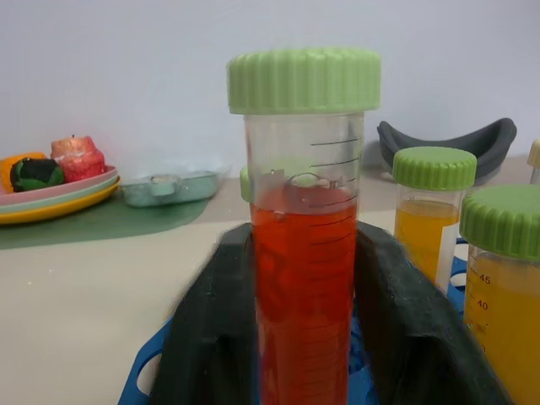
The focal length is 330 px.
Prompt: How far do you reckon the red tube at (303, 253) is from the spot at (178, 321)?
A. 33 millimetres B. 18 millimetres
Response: A.

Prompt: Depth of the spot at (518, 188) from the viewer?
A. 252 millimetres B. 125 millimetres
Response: B.

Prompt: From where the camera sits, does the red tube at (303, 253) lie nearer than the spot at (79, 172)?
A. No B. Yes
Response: B.

